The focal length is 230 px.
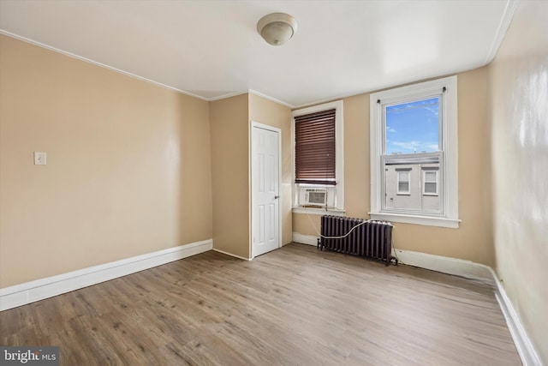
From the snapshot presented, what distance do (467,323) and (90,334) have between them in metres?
3.22

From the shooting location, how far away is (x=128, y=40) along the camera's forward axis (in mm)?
2363

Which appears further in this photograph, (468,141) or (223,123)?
(223,123)

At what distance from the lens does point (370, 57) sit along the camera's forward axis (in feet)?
8.78

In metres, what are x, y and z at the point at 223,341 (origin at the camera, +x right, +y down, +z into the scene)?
(-0.40, 1.26, 1.86)

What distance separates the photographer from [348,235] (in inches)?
150

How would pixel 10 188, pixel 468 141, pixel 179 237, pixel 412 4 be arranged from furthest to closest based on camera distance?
1. pixel 179 237
2. pixel 468 141
3. pixel 10 188
4. pixel 412 4

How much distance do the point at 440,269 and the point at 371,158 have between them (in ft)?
5.97

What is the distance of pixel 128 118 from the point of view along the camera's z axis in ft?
10.4

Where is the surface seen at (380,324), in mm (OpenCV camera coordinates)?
(941, 1247, 2064)

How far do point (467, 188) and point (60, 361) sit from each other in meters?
4.40

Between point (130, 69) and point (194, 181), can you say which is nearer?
point (130, 69)

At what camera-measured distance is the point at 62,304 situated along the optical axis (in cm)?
238

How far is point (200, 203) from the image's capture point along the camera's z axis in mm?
4105

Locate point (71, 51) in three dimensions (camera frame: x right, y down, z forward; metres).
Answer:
(-2.24, -1.46, 2.58)

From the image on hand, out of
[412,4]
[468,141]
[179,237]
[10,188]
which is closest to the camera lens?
[412,4]

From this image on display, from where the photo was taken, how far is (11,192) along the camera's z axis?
231cm

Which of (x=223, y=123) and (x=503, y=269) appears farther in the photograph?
(x=223, y=123)

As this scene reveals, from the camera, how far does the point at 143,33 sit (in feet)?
7.31

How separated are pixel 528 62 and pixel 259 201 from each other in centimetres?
324

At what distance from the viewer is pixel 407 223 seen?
11.4 feet

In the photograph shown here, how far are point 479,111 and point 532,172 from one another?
5.97 feet

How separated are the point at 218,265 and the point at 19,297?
2.07m
